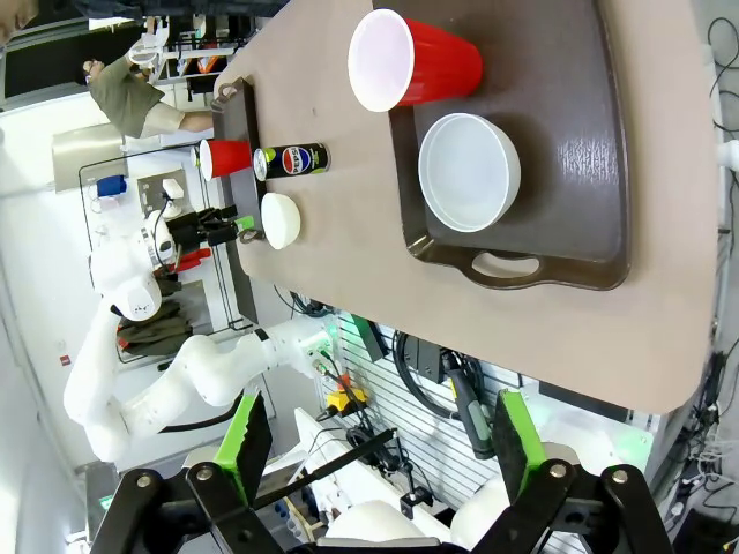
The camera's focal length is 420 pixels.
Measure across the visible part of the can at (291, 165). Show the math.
Real span ≈ 4.8 cm
Opposite edges: (289, 146), (293, 176)
Span in the image = √((293 - 289)² + (176 - 146)²) = 30 px
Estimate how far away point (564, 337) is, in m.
0.396
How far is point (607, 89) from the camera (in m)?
0.286
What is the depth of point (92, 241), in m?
3.498
